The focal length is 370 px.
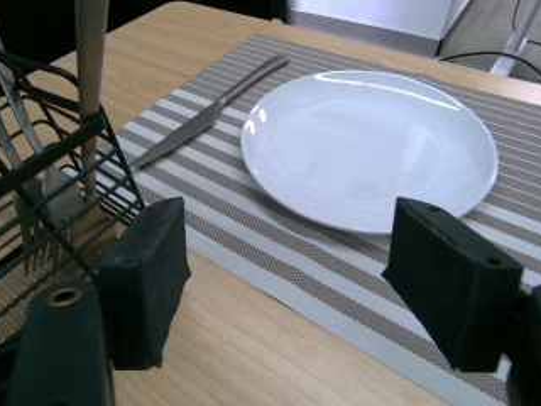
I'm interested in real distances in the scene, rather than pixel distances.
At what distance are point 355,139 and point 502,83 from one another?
184 mm

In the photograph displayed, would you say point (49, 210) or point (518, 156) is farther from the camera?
point (518, 156)

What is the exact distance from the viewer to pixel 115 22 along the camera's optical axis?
4.473ft

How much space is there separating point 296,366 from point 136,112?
29.0 centimetres

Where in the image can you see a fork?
[46, 203]

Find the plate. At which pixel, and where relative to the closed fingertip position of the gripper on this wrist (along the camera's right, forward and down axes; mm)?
(367, 148), offset (78, 202, -53)

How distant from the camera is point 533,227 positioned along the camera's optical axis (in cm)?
26.0

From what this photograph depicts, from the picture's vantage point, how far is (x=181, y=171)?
0.308m

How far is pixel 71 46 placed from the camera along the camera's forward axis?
124.1 cm

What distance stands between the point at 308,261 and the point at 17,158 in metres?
0.180

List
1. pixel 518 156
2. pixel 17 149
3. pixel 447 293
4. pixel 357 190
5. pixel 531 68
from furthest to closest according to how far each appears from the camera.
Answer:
pixel 531 68, pixel 17 149, pixel 518 156, pixel 357 190, pixel 447 293

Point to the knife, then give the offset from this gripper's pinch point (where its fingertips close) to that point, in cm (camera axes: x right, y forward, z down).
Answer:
(207, 115), offset (-6.5, 23.8, -9.0)

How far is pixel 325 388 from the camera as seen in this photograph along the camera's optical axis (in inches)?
7.71

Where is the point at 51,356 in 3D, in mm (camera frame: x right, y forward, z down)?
(-31, 51, 22)

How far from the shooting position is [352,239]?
0.259 meters

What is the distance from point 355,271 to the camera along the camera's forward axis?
24.1 centimetres

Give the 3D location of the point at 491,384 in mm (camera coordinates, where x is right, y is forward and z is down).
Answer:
(115, 195, 95)

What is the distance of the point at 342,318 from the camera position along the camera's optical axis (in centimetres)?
22.1

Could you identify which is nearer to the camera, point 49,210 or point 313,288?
point 49,210

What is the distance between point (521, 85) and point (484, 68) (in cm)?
139.3
